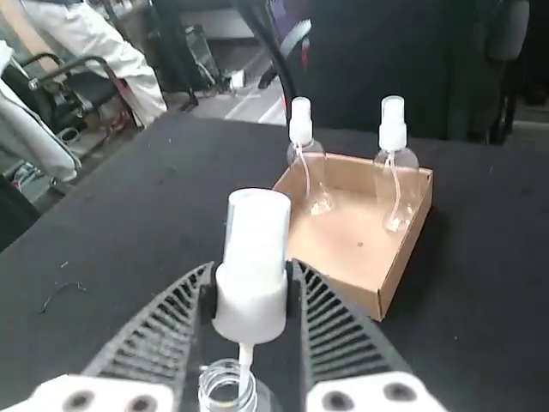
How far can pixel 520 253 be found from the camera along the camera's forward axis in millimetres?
342

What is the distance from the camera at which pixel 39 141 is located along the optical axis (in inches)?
60.42

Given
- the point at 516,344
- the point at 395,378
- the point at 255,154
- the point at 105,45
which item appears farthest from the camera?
the point at 105,45

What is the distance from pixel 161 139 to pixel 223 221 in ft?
0.80

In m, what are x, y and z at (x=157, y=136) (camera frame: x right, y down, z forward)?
(-0.187, -0.109, 0.652)

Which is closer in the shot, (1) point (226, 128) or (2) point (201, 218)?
(2) point (201, 218)

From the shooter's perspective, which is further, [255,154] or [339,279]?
[255,154]

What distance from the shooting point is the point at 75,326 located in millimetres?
438

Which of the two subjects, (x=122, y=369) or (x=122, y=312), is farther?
(x=122, y=312)

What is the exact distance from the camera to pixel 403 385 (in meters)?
0.08

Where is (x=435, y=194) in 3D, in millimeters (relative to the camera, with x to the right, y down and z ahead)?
(175, -7, 410)

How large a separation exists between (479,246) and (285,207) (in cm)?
30.6

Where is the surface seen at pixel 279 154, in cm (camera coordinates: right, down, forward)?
(1.4, -6.4, 52.4)

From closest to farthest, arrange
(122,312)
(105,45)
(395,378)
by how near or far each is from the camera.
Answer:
1. (395,378)
2. (122,312)
3. (105,45)

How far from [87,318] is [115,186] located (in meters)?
0.22

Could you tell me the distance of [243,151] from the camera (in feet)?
1.81

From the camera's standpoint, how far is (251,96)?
1.85 meters

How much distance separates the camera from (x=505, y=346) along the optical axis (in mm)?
297

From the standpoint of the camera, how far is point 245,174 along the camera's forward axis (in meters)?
0.52

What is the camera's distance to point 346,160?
417mm

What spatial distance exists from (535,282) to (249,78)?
1834mm

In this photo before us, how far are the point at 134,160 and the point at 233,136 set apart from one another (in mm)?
171

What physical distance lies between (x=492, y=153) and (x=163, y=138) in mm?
473
